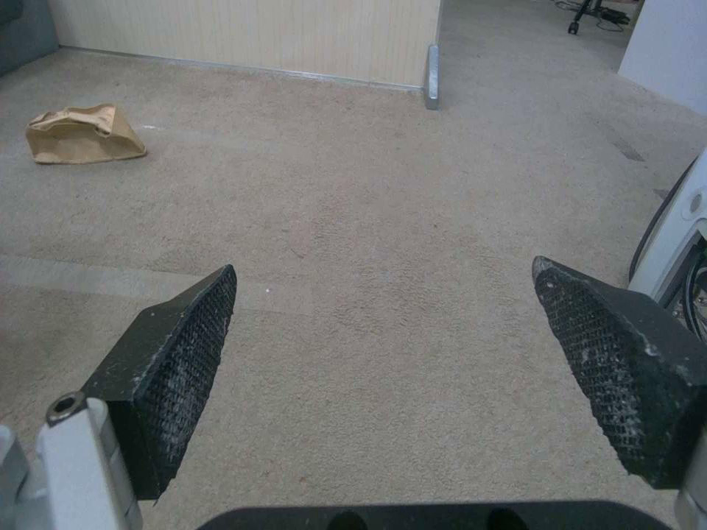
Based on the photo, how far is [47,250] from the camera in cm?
57.2

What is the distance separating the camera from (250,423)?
1.351 ft

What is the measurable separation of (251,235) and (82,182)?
1.221 ft

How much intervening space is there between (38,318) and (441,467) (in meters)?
0.55

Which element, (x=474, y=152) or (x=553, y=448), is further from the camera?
(x=474, y=152)

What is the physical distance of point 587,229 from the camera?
29.04 inches

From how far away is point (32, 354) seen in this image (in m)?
0.45

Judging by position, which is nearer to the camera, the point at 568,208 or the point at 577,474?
the point at 577,474

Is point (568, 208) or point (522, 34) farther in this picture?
point (522, 34)

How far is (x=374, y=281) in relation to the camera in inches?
23.11

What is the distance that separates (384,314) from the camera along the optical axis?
1.768ft

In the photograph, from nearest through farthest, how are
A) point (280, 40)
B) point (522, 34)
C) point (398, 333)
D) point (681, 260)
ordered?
1. point (681, 260)
2. point (398, 333)
3. point (280, 40)
4. point (522, 34)

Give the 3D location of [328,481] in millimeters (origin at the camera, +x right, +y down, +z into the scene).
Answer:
(-27, 170, 378)

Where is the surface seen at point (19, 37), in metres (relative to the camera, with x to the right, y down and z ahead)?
(-0.985, -0.507, 1.051)

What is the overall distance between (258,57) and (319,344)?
97.3 centimetres

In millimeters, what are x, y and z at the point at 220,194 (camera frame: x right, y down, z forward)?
(-268, -108, 716)

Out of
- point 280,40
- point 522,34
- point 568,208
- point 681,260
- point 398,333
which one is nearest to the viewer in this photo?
point 681,260

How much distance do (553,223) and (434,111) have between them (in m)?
0.49

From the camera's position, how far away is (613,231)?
0.74m

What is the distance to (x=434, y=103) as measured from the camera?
3.623ft

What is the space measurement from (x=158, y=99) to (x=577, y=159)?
1155 mm

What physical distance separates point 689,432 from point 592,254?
0.72 metres

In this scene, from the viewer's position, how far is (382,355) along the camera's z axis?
0.49 metres
